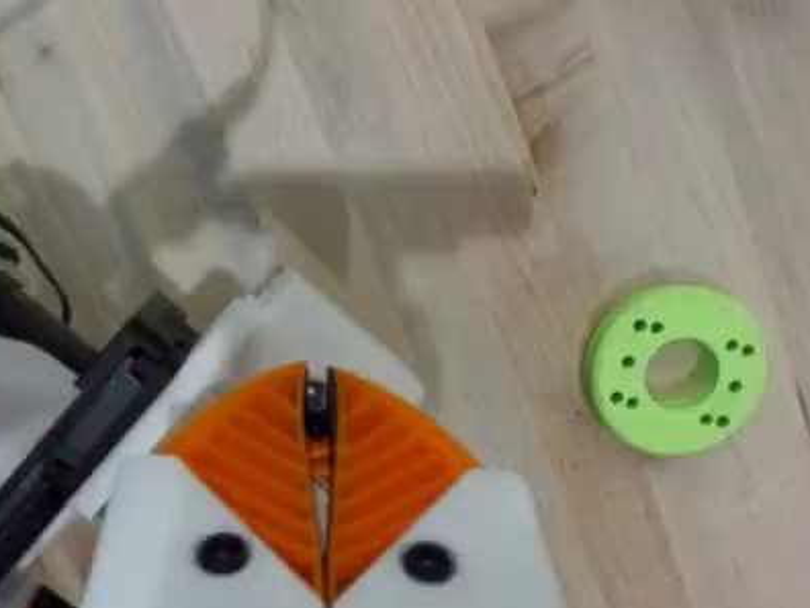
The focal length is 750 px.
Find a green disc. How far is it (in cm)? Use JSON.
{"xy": [676, 416], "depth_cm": 38.3}
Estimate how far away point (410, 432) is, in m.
0.17
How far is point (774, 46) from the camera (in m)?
0.37
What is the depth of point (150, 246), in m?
0.38
